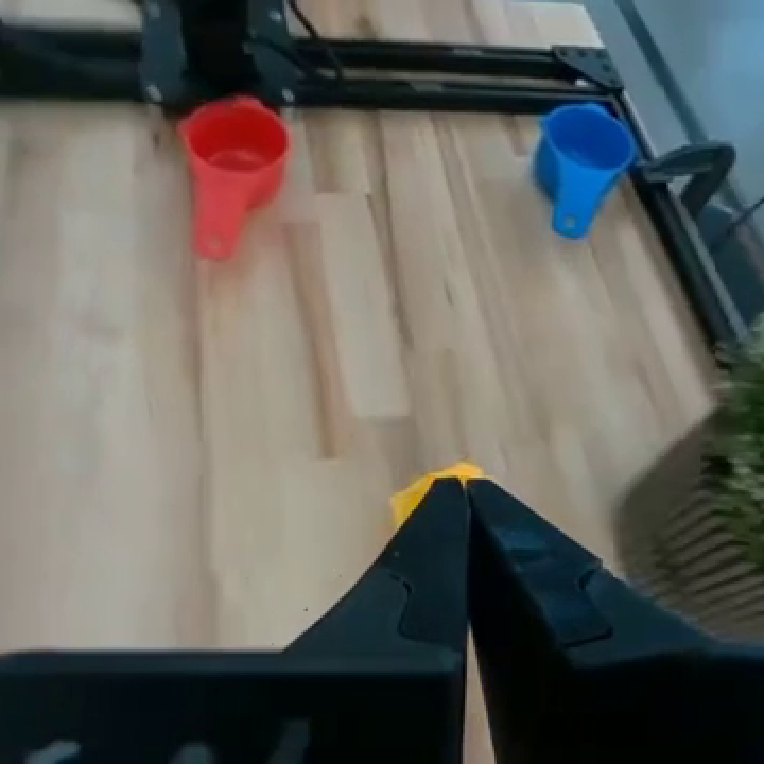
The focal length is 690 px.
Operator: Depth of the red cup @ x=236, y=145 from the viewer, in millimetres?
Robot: about 540 millimetres
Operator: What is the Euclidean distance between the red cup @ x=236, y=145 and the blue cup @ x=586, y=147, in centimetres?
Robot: about 29.6 centimetres
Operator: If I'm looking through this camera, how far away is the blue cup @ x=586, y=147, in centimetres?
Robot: about 59.7 centimetres
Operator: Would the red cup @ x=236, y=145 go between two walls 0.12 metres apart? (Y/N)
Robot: Y
